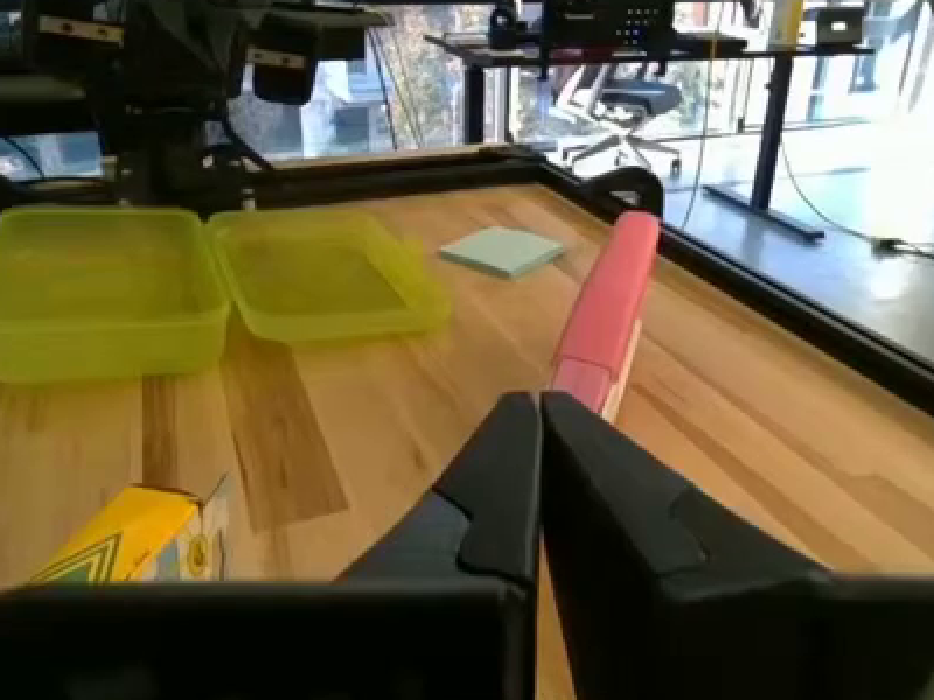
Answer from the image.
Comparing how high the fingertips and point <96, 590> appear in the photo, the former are higher.
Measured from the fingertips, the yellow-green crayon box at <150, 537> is 16.3 centimetres away.
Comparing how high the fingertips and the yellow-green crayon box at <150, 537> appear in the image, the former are higher.
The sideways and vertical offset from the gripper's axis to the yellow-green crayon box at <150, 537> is 10.6 centimetres left and 8.9 centimetres down.
